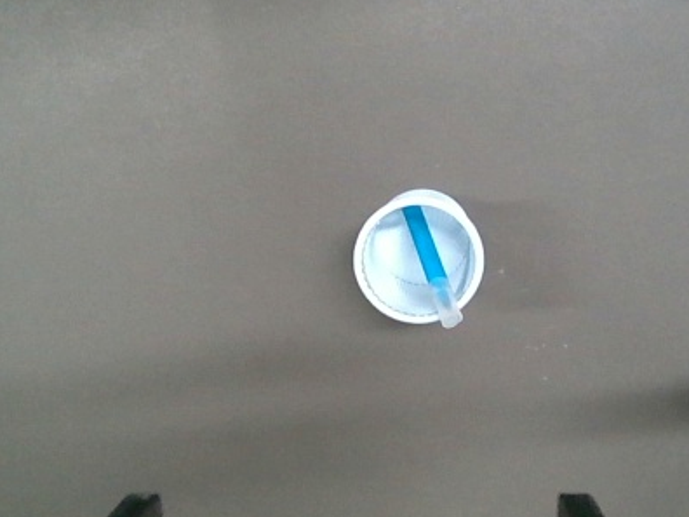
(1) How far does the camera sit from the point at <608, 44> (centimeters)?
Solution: Its depth is about 51.7 centimeters.
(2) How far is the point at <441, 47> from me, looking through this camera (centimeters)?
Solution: I'd say 53.3 centimeters.
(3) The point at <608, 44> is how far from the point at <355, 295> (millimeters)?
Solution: Roughly 286 millimeters.
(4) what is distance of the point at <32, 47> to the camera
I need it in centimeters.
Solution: Around 57.1 centimeters.
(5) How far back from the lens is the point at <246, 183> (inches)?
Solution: Approximately 22.5 inches.
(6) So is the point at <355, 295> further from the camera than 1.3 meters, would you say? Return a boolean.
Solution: false
